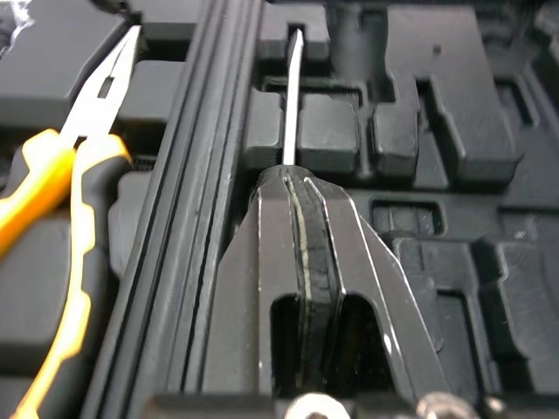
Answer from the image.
Relative to the camera, the slim screwdriver at pixel column 292, row 95 sits at a depth of 0.14 meters.
Between the spot at column 298, row 287 and the spot at column 490, row 99, the one lying at greater depth is the spot at column 490, row 99.
Of the spot at column 478, row 375 and the spot at column 509, row 140, the one sitting further away is the spot at column 509, row 140.
Seen from the camera, the spot at column 97, row 154 lies at a depth of 0.11 meters.
The spot at column 72, row 241 appears at a camera distance of 0.10 meters.
The z-distance from the camera to the spot at column 318, row 139 is 0.12 meters.
Straight-line distance, the spot at column 97, row 154 to the slim screwdriver at pixel column 292, row 95: 0.07 meters.
